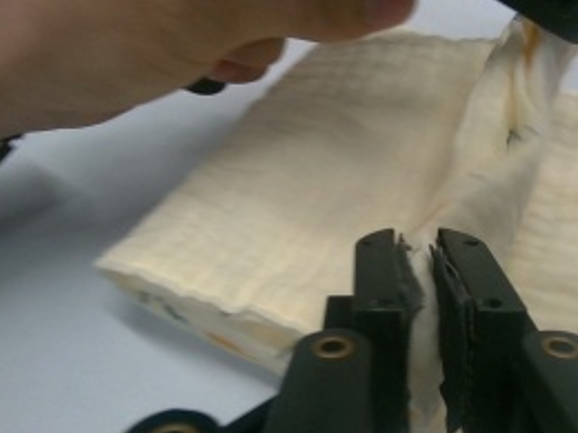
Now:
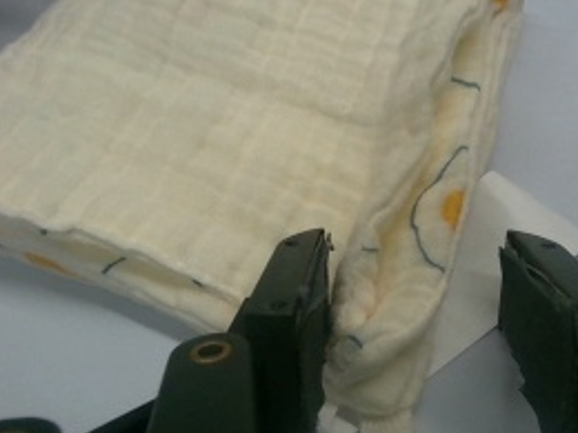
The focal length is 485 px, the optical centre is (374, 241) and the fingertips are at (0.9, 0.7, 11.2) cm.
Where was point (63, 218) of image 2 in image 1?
[239, 302]
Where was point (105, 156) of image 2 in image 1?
[269, 252]
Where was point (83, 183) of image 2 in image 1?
[255, 273]
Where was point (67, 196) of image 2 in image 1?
[244, 284]
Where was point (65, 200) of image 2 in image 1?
[242, 287]
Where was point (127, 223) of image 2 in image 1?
[285, 304]
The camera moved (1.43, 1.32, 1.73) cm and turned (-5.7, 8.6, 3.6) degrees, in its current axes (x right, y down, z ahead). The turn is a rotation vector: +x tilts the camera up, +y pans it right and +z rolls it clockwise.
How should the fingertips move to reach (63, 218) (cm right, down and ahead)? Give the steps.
In image 1: (239, 302)
Lens distortion: small
Corrected for the turn = (239, 302) rotated by (5.7, -8.6, -3.6) degrees = (161, 266)
Shift in x = 161 - 63 = 98 px
Pixels from centre = 161 - 374 = -213 px
Depth = (focal length * move right - pixels from centre * move ahead) / shift = (485 * 1.43 - (-213) * 1.73) / 98 = (693.55 - (-368.49)) / 98 = 1062.04 / 98 = 10.8 cm
Right of the camera = (x - centre x) * depth / focal length = (63 - 374) * 10.8 / 485 = -6.9 cm
Down from the camera = (y - centre y) * depth / focal length = (218 - 241) * 10.8 / 485 = -0.5 cm
Offset = (right, down, depth) - fingertips = (-6.9, -0.5, 10.8) - (0.9, 0.7, 11.2) = (-7.8, -1.2, -0.4) cm
Would the fingertips close on that exact spot? no
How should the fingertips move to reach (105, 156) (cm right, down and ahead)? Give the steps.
In image 1: (269, 252)
Lens distortion: small
Corrected for the turn = (269, 252) rotated by (5.7, -8.6, -3.6) degrees = (189, 212)
Shift in x = 189 - 105 = 84 px
Pixels from centre = 189 - 374 = -185 px
Depth = (focal length * move right - pixels from centre * move ahead) / shift = (485 * 1.43 - (-185) * 1.73) / 84 = (693.55 - (-320.05)) / 84 = 1013.6 / 84 = 12.1 cm
Right of the camera = (x - centre x) * depth / focal length = (105 - 374) * 12.1 / 485 = -6.7 cm
Down from the camera = (y - centre y) * depth / focal length = (156 - 241) * 12.1 / 485 = -2.1 cm
Offset = (right, down, depth) - fingertips = (-6.7, -2.1, 12.1) - (0.9, 0.7, 11.2) = (-7.6, -2.8, 0.9) cm
Would the fingertips close on that exact spot? no
